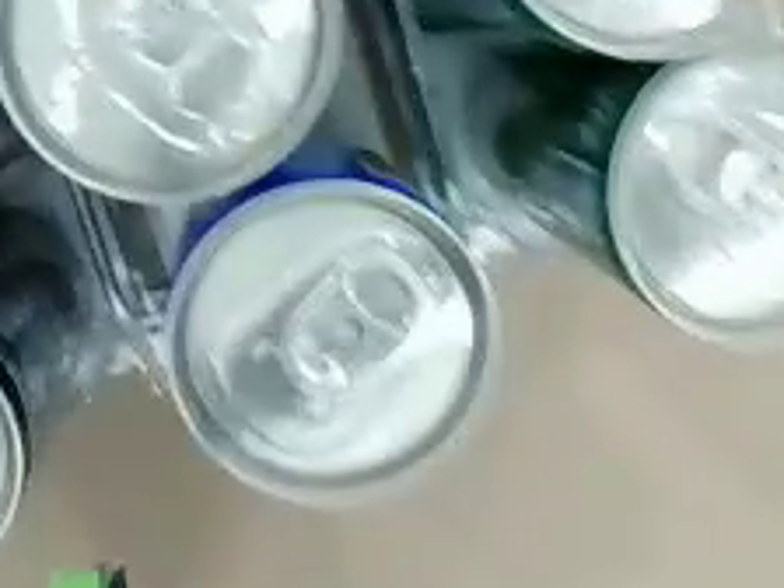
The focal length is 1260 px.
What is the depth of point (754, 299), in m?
0.21
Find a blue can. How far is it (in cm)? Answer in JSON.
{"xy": [334, 337], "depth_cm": 19.3}
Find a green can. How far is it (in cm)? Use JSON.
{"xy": [729, 180], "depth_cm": 20.1}
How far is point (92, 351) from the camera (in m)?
0.32
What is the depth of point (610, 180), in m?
0.20
